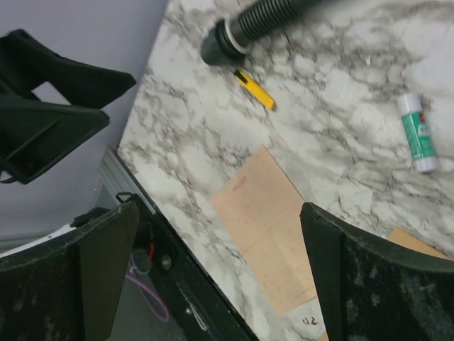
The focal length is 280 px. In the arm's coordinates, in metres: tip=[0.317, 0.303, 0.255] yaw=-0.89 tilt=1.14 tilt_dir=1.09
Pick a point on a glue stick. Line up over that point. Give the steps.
Glue stick: pixel (426, 163)
Spot straight below the gripper: (357, 204)
Error right in the image ≈ 0.073 m
Error up in the image ≈ 0.040 m
Image right, in the arm's axes = (cos(yaw), sin(yaw)) = (cos(-0.89), sin(-0.89)) = (0.629, -0.777)
Image up, in the arm's axes = (-sin(yaw), cos(yaw)) = (0.777, 0.629)
Move = error right × image right + error up × image up = 0.073 × (0.629, -0.777) + 0.040 × (0.777, 0.629) = (0.077, -0.032) m
New position = tip + move = (0.317, 0.303) + (0.077, -0.032) = (0.394, 0.271) m
Distance to move = √(0.077² + (-0.032)²) = 0.083 m
Lined up already (within 0.02 m)? 0.083 ≥ 0.02, so no
